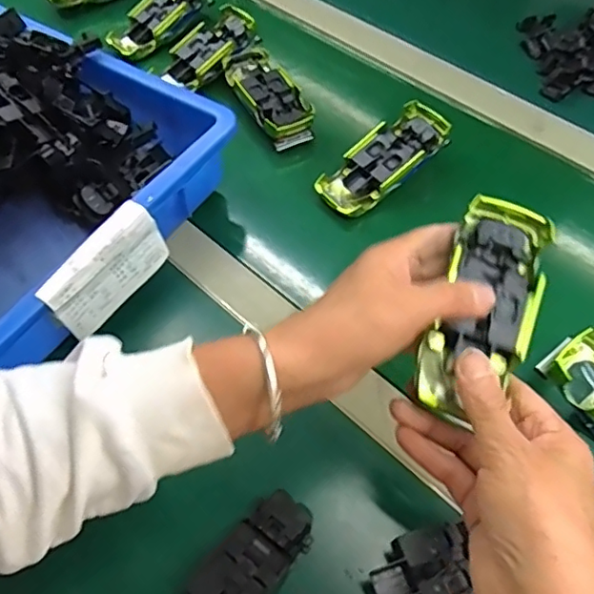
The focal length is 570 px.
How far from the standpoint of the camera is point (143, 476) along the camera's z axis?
0.985ft

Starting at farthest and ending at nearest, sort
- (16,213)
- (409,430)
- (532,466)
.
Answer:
1. (16,213)
2. (409,430)
3. (532,466)

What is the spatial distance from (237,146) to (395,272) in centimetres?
31.6

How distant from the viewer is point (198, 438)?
304 mm

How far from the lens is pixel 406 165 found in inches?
20.66

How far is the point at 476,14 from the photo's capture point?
87.3 cm

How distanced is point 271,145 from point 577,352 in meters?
0.338

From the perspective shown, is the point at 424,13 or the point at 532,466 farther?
the point at 424,13

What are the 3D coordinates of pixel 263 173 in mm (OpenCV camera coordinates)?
(-35, -130, 596)

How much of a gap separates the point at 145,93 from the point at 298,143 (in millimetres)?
159

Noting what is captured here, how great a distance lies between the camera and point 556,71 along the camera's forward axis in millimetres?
617

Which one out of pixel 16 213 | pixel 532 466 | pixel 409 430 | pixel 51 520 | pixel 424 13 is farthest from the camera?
pixel 424 13

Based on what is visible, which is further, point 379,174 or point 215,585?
point 379,174

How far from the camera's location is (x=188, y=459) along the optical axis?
0.312 meters

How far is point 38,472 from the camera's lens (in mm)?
274

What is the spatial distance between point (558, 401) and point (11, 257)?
467mm

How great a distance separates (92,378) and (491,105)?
1.698ft

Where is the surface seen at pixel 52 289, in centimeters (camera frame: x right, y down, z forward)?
(-16.8, -0.5, 38.5)

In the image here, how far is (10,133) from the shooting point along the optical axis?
46.2 centimetres

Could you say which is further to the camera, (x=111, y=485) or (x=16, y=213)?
(x=16, y=213)

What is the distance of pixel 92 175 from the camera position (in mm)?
484

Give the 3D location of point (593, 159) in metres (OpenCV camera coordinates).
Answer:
(0.291, -0.135, 0.570)

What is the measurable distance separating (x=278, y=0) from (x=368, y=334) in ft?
2.038
